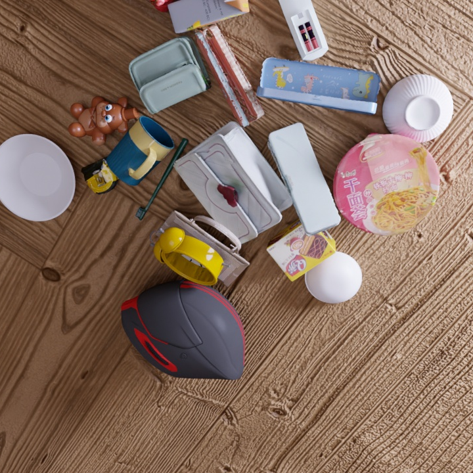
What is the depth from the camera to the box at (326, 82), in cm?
104.2
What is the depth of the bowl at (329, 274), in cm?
116.7
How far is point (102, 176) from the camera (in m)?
1.16
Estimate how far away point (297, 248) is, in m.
1.11
